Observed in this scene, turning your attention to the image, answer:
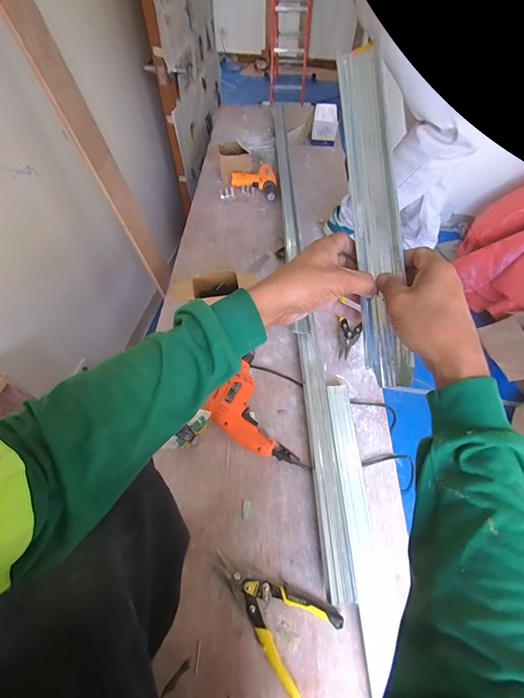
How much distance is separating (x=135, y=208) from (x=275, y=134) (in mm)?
807

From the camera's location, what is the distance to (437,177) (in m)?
0.848

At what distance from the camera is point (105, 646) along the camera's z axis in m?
0.296

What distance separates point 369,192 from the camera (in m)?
0.404

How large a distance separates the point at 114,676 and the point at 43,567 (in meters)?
0.115

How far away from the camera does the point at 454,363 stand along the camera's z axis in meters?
0.291

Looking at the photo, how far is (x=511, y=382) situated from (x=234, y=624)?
1.516 meters

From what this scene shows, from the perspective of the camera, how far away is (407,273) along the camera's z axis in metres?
0.388

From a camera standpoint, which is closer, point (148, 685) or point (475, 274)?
point (148, 685)

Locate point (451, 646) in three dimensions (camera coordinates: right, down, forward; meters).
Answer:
(0.134, 0.210, 0.239)

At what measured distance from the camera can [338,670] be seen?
0.552 metres

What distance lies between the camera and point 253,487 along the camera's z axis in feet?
2.369

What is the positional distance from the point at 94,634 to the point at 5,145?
1156 mm

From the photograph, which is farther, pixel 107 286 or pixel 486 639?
pixel 107 286

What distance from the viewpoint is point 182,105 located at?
53.95 inches

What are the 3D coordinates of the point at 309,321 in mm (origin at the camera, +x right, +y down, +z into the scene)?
(126, -71, 891)

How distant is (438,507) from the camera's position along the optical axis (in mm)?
281

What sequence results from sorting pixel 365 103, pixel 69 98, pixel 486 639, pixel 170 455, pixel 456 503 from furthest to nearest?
1. pixel 69 98
2. pixel 170 455
3. pixel 365 103
4. pixel 456 503
5. pixel 486 639

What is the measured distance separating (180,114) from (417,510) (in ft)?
5.252

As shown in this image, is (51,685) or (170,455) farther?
(170,455)

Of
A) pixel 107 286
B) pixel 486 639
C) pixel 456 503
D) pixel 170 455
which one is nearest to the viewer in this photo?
pixel 486 639

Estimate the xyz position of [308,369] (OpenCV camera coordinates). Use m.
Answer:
(0.118, 0.051, 0.852)

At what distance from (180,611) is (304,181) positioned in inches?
51.76
